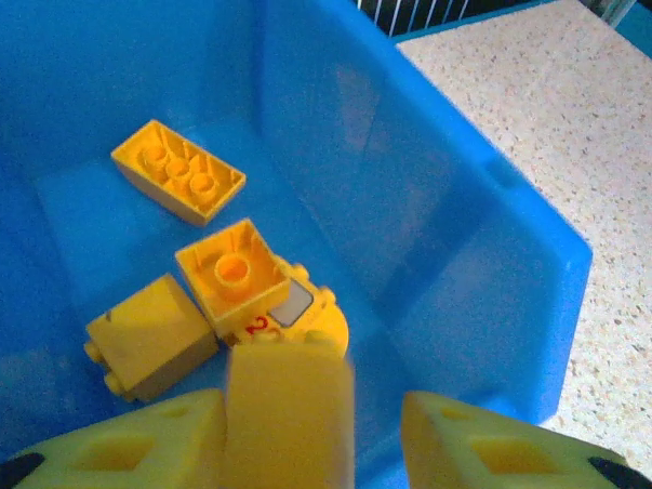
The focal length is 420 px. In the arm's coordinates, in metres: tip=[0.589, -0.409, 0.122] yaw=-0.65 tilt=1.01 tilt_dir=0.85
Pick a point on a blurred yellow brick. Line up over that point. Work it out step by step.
Blurred yellow brick: pixel (285, 422)
Spot straight below the gripper: (308, 419)
Gap right in the image ≈ -0.006 m
Gap up in the image ≈ -0.001 m
Image right, in the arm's axes = (cos(yaw), sin(yaw)) = (cos(-0.65), sin(-0.65)) = (0.796, -0.605)
Image up, in the arm's axes = (-sin(yaw), cos(yaw)) = (0.605, 0.796)
Move = gap right · image right + gap up · image up = -0.006 · (0.796, -0.605) + (-0.001) · (0.605, 0.796) = (-0.005, 0.003) m
Target = tip + move = (0.589, -0.409) + (-0.005, 0.003) = (0.584, -0.406) m
Distance to move = √((-0.005)² + 0.003²) = 0.006 m
Lined up to begin with (within 0.02 m)? 0.006 < 0.02, so yes
